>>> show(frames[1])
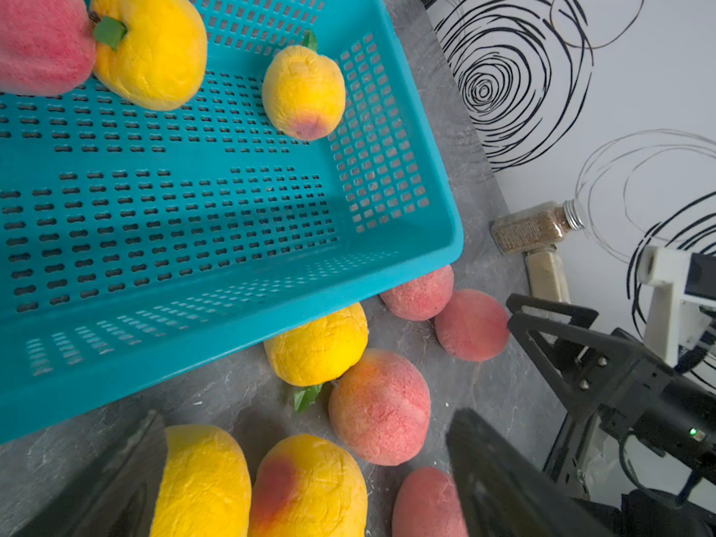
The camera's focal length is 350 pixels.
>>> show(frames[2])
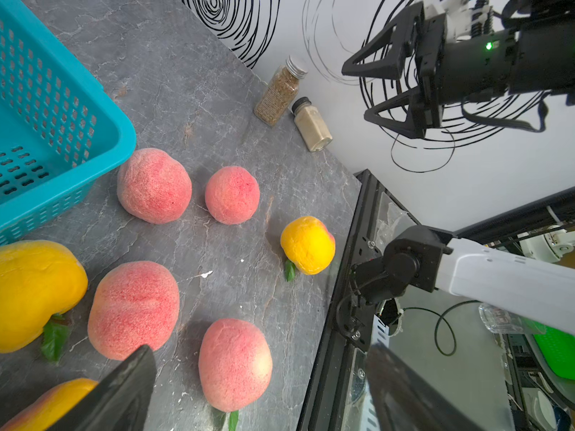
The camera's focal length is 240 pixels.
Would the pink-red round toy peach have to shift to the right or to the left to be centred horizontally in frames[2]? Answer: Right
